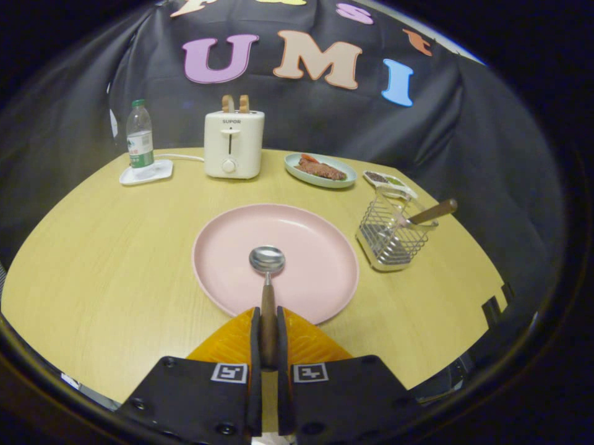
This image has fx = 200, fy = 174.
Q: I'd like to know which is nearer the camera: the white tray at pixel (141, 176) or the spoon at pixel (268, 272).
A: spoon
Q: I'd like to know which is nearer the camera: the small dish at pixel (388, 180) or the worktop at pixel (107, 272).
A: worktop
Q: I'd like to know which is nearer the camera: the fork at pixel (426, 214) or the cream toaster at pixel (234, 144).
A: fork
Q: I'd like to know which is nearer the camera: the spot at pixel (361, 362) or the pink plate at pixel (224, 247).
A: spot at pixel (361, 362)
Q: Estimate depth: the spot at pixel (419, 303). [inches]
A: 9.4
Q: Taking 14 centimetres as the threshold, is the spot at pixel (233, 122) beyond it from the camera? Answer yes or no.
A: yes
